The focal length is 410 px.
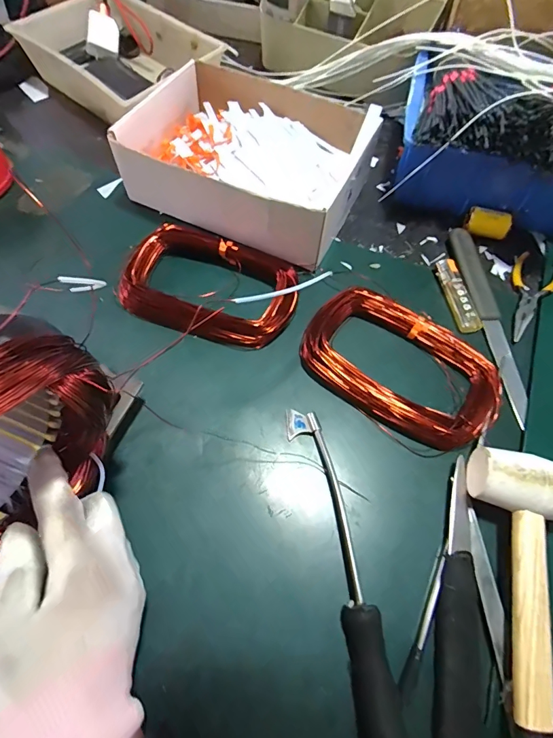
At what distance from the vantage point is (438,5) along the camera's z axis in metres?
0.53

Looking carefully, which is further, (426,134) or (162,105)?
(162,105)

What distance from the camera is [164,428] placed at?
0.35 metres

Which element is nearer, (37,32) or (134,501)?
(134,501)

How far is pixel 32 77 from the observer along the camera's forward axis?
1.889ft

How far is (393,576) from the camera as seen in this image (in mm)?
318

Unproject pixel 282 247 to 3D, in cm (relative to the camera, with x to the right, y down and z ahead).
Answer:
(0.7, -12.8, 42.7)

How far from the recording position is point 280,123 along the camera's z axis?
0.48 m

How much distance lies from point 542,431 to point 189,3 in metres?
0.77

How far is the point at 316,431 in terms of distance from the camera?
13.85 inches

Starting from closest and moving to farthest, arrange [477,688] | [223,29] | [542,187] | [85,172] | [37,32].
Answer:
1. [477,688]
2. [542,187]
3. [85,172]
4. [37,32]
5. [223,29]

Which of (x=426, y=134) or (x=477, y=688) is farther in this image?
(x=426, y=134)

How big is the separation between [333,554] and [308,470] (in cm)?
6.6

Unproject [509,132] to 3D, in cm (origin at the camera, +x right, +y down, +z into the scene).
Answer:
(22.3, -22.5, 38.7)

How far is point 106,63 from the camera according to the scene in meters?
0.58

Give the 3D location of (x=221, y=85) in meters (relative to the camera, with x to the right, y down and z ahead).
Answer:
(-0.067, -0.341, 0.488)

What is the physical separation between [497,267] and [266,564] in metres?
0.40

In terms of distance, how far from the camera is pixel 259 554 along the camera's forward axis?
315 millimetres

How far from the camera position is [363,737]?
10.29 inches

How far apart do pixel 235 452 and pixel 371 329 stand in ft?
0.60

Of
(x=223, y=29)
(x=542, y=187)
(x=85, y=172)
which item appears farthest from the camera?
(x=223, y=29)

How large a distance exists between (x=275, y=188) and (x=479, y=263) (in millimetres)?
241

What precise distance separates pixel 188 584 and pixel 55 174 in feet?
1.61
